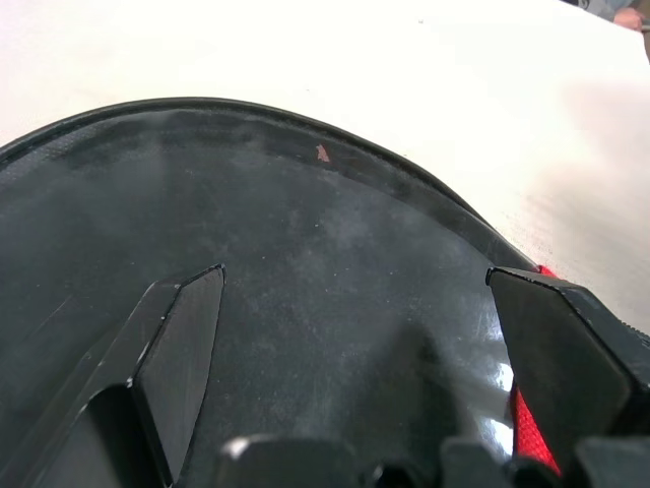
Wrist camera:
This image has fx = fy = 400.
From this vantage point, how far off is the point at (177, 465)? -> 6.9 centimetres.
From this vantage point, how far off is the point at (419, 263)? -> 13.3 centimetres.
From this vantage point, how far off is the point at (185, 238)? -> 12.0 centimetres.
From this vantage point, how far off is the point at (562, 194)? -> 19.8 centimetres.
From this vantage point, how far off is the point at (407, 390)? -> 10.4 centimetres.
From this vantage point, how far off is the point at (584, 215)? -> 19.2 centimetres.
